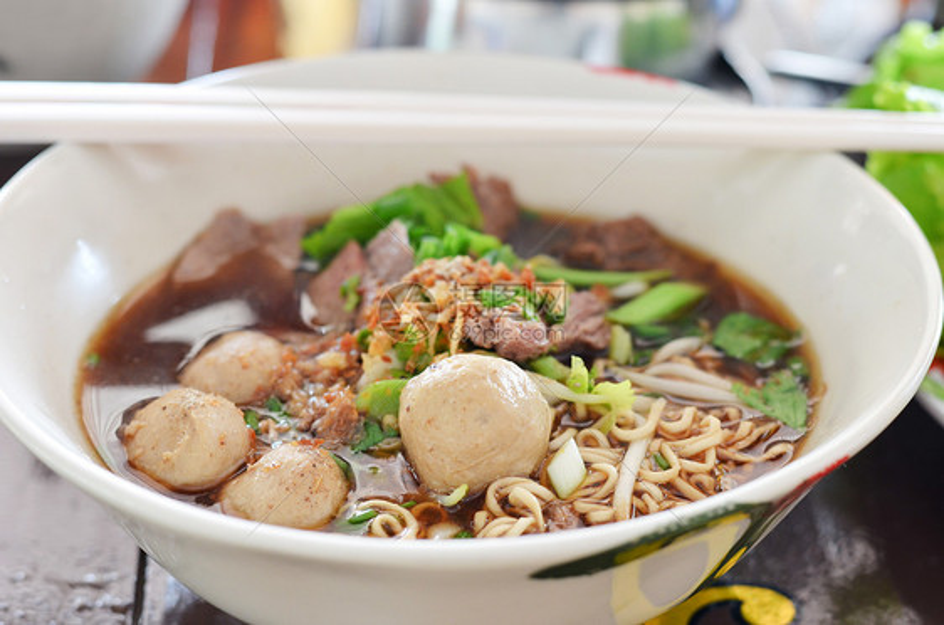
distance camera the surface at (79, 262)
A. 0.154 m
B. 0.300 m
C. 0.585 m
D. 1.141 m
B. 0.300 m
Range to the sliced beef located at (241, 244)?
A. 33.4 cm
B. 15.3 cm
A. 33.4 cm
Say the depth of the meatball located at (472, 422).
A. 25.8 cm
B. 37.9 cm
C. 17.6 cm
A. 25.8 cm
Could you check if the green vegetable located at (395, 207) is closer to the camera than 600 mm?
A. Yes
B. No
A. Yes
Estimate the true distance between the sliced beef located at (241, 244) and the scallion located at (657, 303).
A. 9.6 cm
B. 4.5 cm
A. 9.6 cm
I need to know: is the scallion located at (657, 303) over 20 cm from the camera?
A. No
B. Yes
B. Yes
